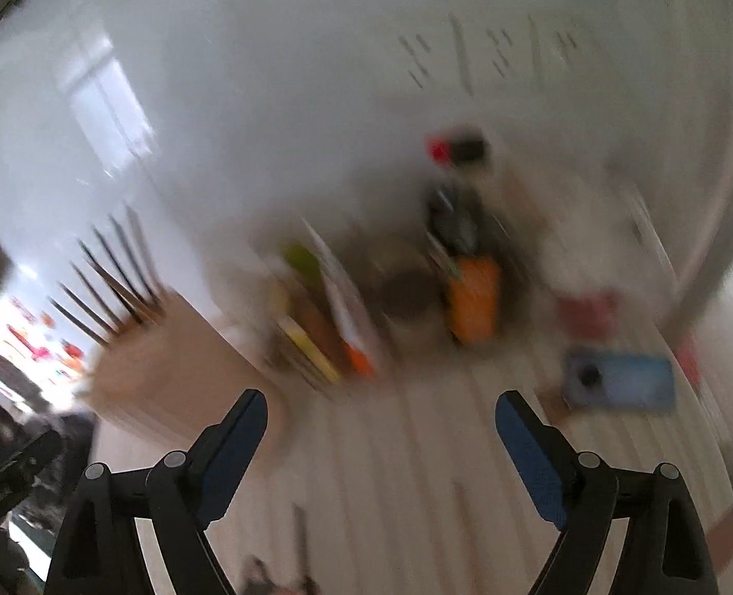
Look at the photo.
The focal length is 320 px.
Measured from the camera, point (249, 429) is 90 mm away.
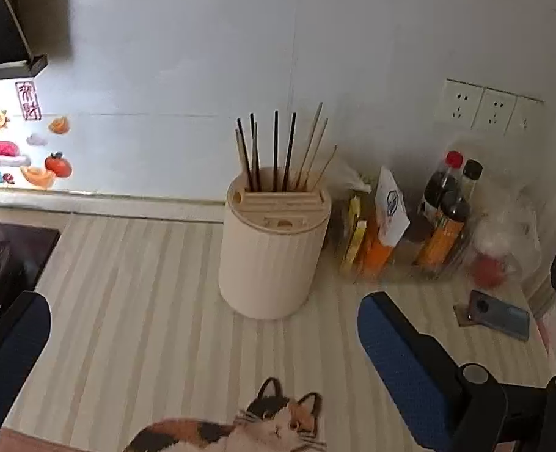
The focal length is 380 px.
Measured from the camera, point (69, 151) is 605 mm away.
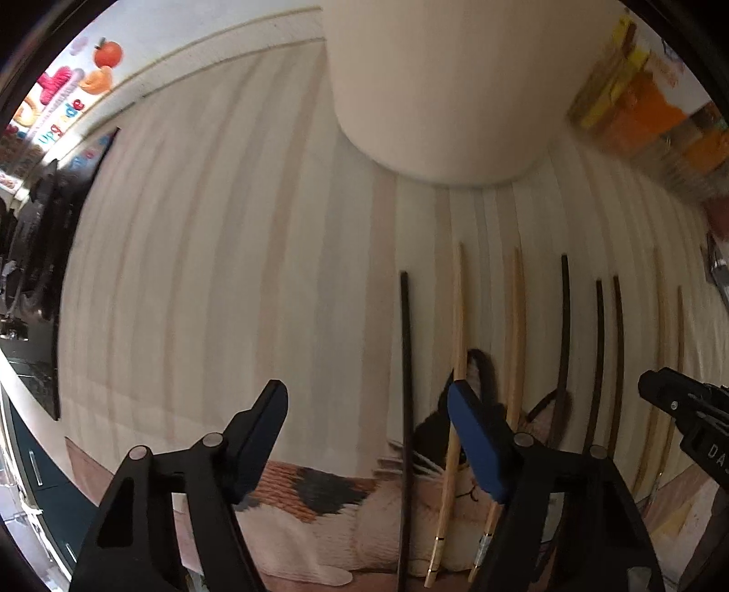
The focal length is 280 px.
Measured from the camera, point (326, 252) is 173 mm away.
